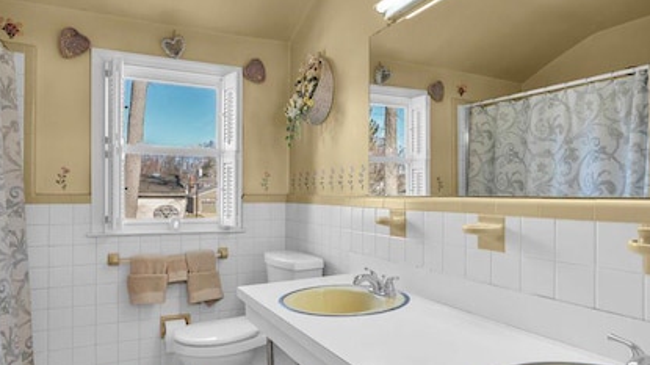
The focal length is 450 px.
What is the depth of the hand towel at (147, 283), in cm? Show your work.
Endpoints: (147, 255), (147, 305)
Physical span ≈ 28.0 cm
Apparent span = 305 − 255 = 50 px
Depth = focal length × physical span / apparent span = 450 × 28.0 / 50 = 252.0 cm
